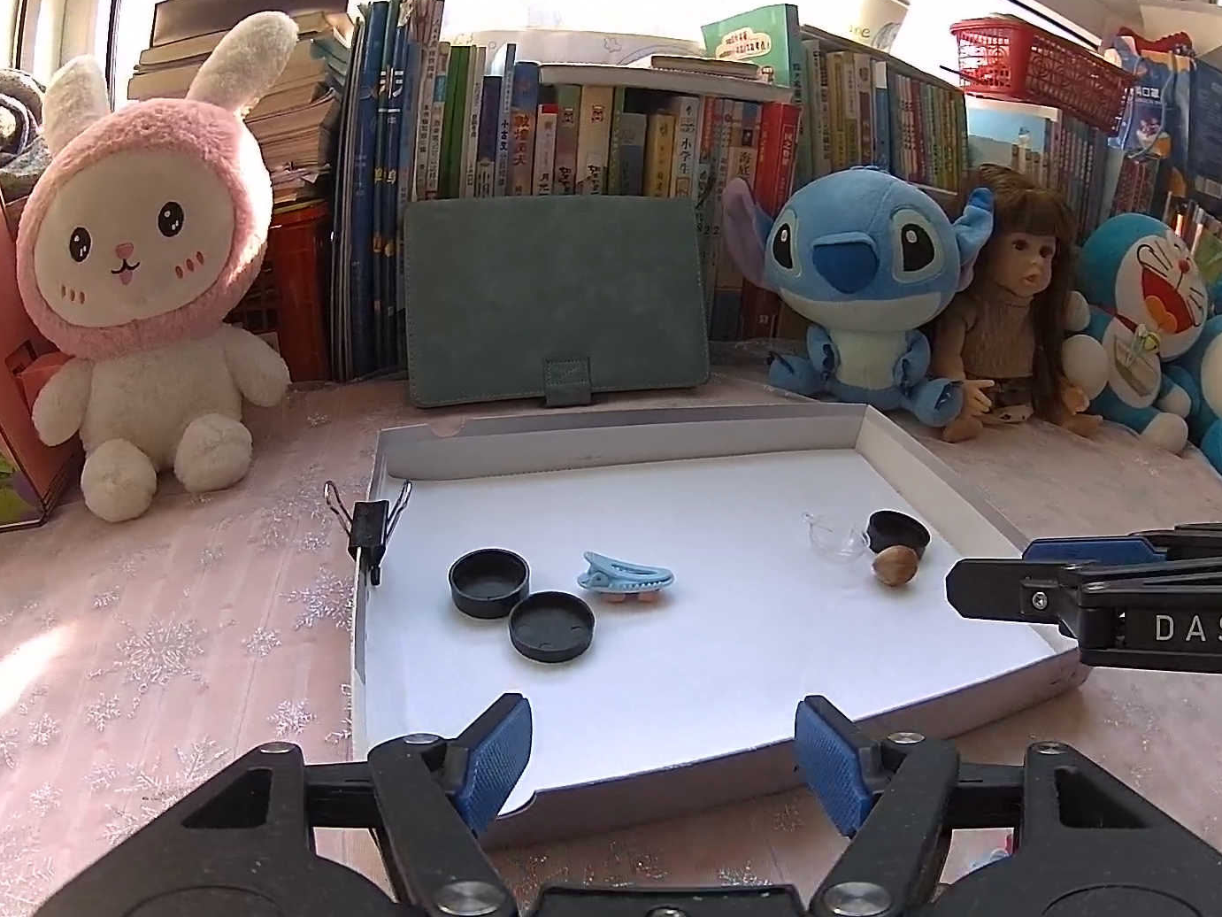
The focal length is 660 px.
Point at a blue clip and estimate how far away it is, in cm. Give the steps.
Position in the image: (615, 578)
Edge pixels: (585, 572), (662, 588)
Span in pixels = sqrt((662 - 585)**2 + (588 - 572)**2) = 79 px
True span ~ 3.3 cm
Distance = focal length * true span / span in pixels = 660 * 3.3 / 79 = 27.6 cm
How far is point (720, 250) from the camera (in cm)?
51.9
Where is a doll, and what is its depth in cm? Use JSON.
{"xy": [998, 338], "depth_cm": 49.8}
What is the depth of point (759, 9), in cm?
43.6
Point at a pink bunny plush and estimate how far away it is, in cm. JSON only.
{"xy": [142, 231], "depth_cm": 22.6}
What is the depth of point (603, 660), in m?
0.250
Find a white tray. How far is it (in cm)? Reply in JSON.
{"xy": [673, 714], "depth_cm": 23.3}
